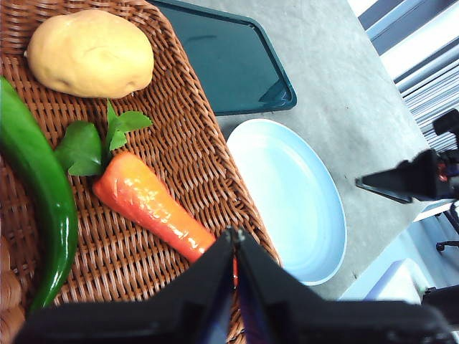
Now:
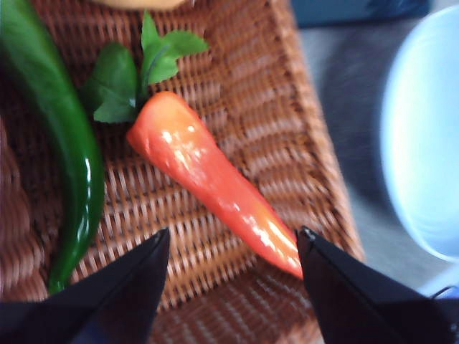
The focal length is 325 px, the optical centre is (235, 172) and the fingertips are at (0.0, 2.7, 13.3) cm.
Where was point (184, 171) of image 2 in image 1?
[145, 208]
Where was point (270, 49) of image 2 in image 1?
[196, 123]
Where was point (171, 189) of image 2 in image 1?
[127, 232]
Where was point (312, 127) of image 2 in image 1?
[234, 173]
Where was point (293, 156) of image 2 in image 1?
[222, 196]
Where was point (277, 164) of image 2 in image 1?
[210, 205]
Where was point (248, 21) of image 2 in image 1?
[179, 106]
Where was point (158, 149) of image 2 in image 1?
[124, 192]
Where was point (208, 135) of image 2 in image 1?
[160, 181]
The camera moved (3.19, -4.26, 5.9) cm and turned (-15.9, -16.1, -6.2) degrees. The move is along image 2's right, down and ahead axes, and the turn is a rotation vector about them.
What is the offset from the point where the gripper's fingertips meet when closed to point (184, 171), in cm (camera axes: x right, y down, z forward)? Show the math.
In image 1: (145, 208)
Lens distortion: small
Corrected for the turn = (145, 208) rotated by (15.9, 16.1, 6.2) degrees = (240, 112)
Parallax in y = 112 - 171 = -59 px
Pixels from centre = 112 - 172 = -60 px
Depth = (focal length * move down - pixels from centre * move ahead) / parallax = (325 * (-4.26) - (-60) * 5.9) / (-59) = (-1384.5 - (-354)) / (-59) = -1030.5 / (-59) = 17.5 cm
Right of the camera = (x - centre x) * depth / focal length = (184 - 235) * 17.5 / 325 = -2.7 cm
Down from the camera = (y - centre y) * depth / focal length = (171 - 172) * 17.5 / 325 = -0.1 cm
Offset = (right, down, depth) - fingertips = (-2.7, -0.1, 17.5) - (0.0, 2.7, 13.3) = (-2.7, -2.8, 4.2) cm
Would the fingertips close on that exact spot? no
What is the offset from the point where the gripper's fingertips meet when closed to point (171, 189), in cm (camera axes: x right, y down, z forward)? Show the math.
In image 1: (127, 232)
Lens distortion: small
Corrected for the turn = (127, 232) rotated by (15.9, 16.1, 6.2) degrees = (222, 133)
Parallax in y = 133 - 189 = -56 px
Pixels from centre = 133 - 172 = -39 px
Depth = (focal length * move down - pixels from centre * move ahead) / parallax = (325 * (-4.26) - (-39) * 5.9) / (-56) = (-1384.5 - (-230.1)) / (-56) = -1154.4 / (-56) = 20.6 cm
Right of the camera = (x - centre x) * depth / focal length = (171 - 235) * 20.6 / 325 = -4.1 cm
Down from the camera = (y - centre y) * depth / focal length = (189 - 172) * 20.6 / 325 = 1.1 cm
Offset = (right, down, depth) - fingertips = (-4.1, 1.1, 20.6) - (0.0, 2.7, 13.3) = (-4.1, -1.6, 7.3) cm
Would the fingertips close on that exact spot? no
